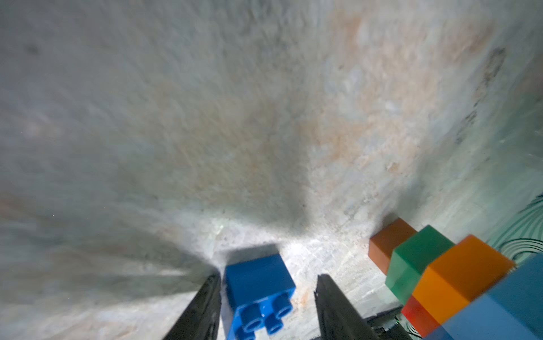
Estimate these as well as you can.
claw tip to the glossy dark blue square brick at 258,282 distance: 7 mm
